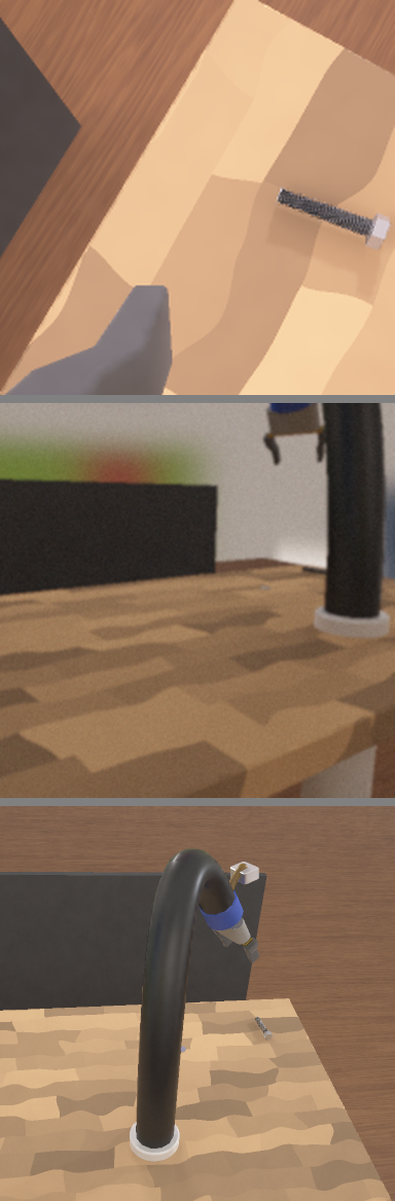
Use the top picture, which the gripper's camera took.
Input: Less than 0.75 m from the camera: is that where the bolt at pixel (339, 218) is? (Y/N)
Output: Y.
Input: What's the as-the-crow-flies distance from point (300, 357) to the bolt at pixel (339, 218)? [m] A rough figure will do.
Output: 0.09 m.
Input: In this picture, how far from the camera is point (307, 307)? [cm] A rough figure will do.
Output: 36 cm.
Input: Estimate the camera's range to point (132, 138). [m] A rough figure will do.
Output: 1.20 m.
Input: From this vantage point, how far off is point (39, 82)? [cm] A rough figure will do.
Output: 99 cm.
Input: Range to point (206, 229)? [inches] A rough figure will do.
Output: 15 in.
